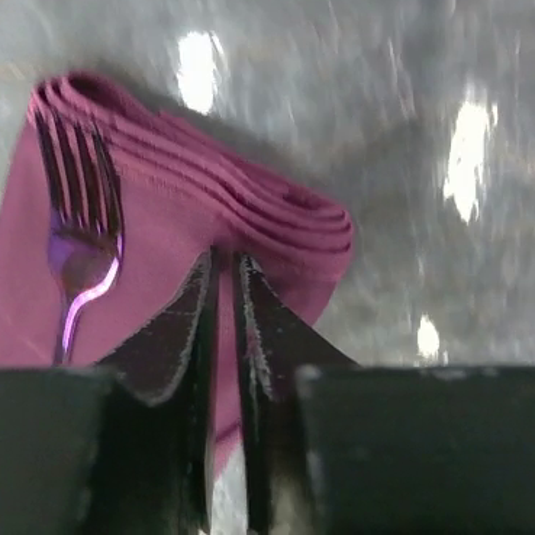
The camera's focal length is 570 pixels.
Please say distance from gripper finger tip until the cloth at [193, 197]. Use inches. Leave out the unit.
0.8
